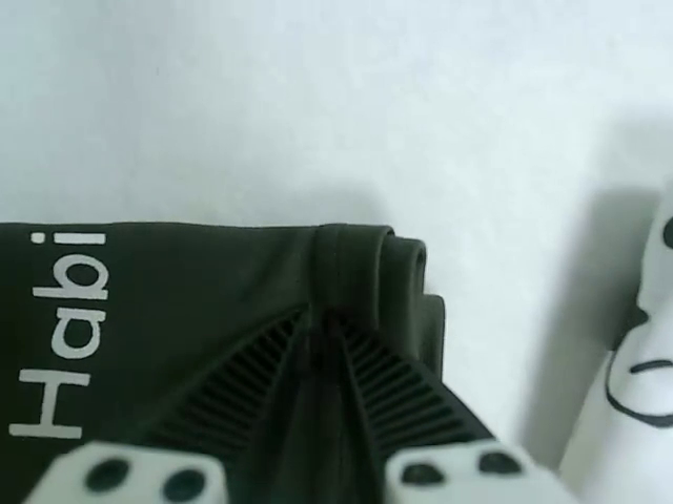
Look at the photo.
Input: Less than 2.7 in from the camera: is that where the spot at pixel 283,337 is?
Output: No.
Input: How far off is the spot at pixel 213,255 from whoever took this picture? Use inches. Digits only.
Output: 5
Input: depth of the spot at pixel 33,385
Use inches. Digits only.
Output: 5
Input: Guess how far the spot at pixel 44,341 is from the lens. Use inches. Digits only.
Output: 5
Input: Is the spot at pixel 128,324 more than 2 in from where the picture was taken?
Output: Yes.
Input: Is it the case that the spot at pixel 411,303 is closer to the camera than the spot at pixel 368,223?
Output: Yes.
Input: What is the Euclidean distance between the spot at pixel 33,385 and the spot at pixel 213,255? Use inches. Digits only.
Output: 2
